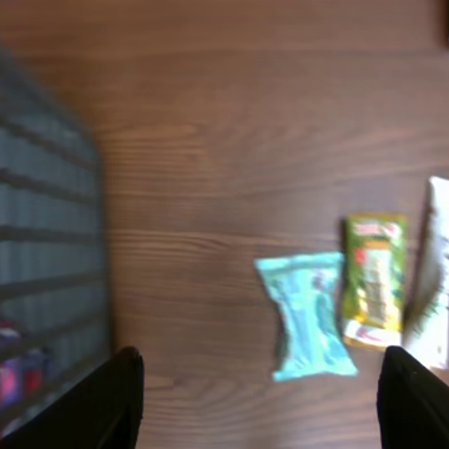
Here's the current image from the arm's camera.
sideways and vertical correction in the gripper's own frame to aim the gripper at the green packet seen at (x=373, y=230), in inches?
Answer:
To line the gripper up with the green packet seen at (x=373, y=230) in its own frame, it should move 4.5 in right and 4.1 in down.
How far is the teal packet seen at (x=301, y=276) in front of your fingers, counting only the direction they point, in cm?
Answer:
Looks like 28.3 cm.
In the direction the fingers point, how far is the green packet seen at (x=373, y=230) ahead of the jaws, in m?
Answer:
0.281 m forward.
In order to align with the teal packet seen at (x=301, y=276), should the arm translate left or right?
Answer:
That's right.
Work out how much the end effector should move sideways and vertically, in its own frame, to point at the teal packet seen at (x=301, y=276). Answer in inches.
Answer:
The in-plane displacement from the gripper axis to the teal packet seen at (x=301, y=276) amounts to 1.9 in right and 6.3 in down.
